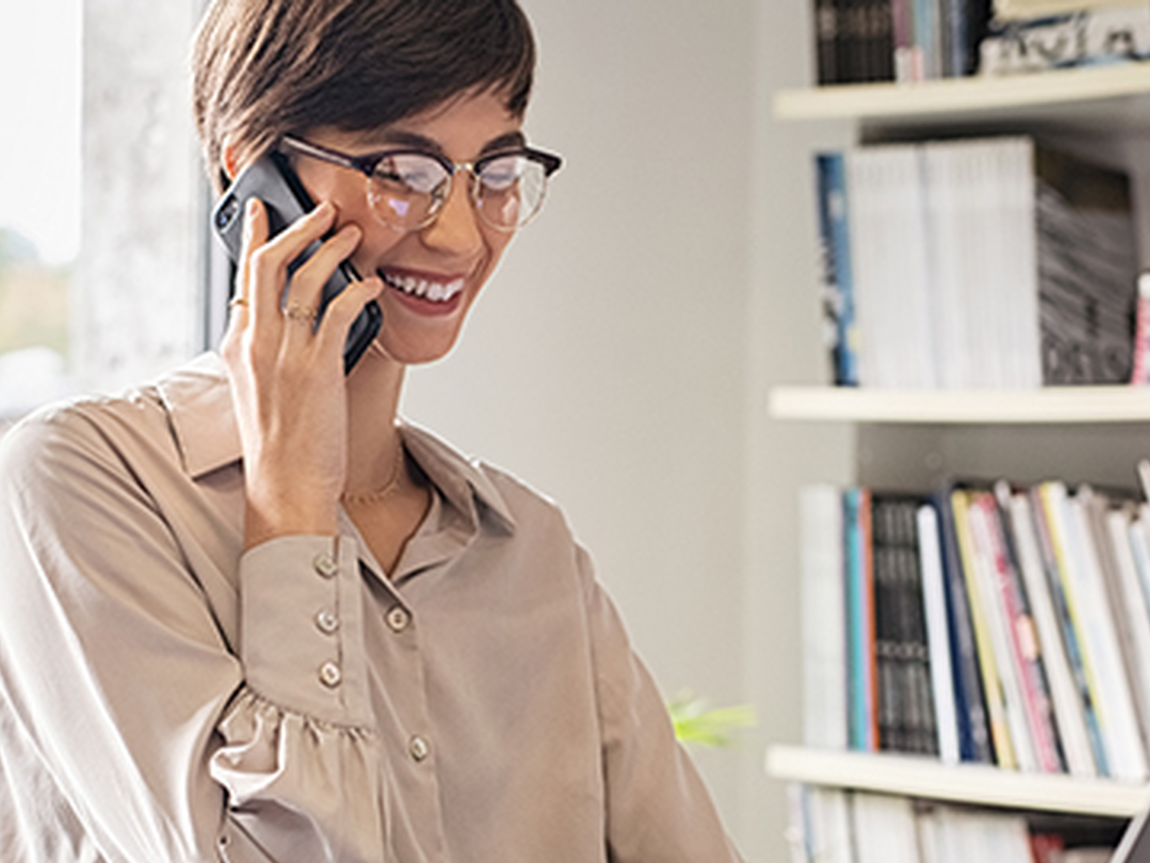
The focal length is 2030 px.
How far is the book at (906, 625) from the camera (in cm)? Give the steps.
Edges: (902, 493), (906, 754)
Real size ≈ 29.1 cm
Size in pixels = √((906 - 902)² + (754 - 493)²) = 261 px
Distance from the camera = focal length · real size / size in pixels = 2030 · 29.1 / 261 = 226.3 cm
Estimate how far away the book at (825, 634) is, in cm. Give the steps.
Edges: (820, 485), (823, 749)
Real size ≈ 30.0 cm
Size in pixels = √((823 - 820)² + (749 - 485)²) = 264 px
Distance from the camera = focal length · real size / size in pixels = 2030 · 30.0 / 264 = 230.7 cm
